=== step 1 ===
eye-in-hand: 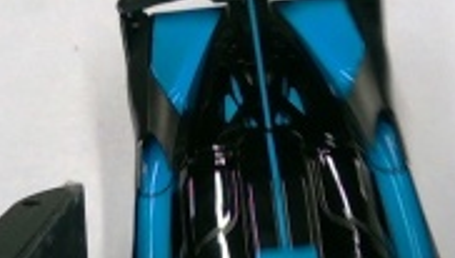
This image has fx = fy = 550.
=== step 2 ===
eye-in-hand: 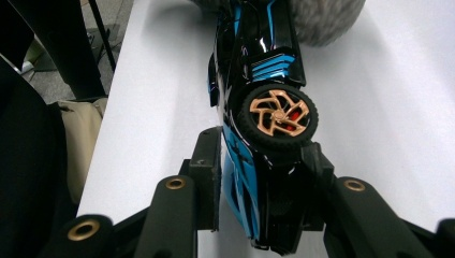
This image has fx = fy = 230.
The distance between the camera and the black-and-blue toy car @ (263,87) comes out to 62 millimeters.
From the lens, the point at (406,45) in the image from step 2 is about 175 millimeters away.
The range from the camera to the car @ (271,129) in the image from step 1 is 118 millimeters.
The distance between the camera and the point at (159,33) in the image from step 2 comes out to 191 millimeters.
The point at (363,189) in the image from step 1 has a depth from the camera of 116 millimeters.
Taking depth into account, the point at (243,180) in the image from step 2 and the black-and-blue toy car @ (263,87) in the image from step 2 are 25 millimeters apart.
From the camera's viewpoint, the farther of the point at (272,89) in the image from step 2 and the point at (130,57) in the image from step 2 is the point at (130,57) in the image from step 2.
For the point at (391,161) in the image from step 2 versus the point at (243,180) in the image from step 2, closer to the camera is the point at (243,180) in the image from step 2.
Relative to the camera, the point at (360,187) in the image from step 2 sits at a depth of 63 millimeters.
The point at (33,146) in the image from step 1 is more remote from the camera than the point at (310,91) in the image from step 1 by 40 millimeters.
